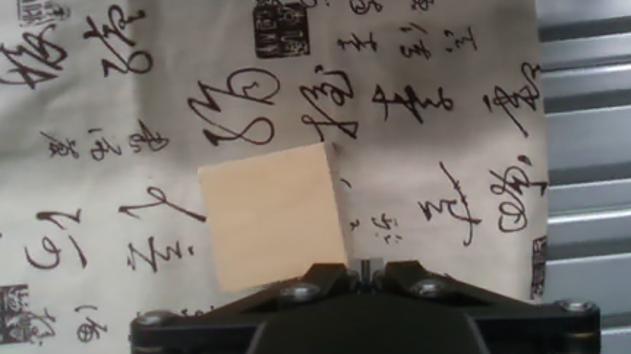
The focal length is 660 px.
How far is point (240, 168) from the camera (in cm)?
31.3
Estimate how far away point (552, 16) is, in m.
0.369
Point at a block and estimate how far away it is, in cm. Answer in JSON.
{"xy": [275, 223], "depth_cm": 31.0}
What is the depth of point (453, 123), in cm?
36.8
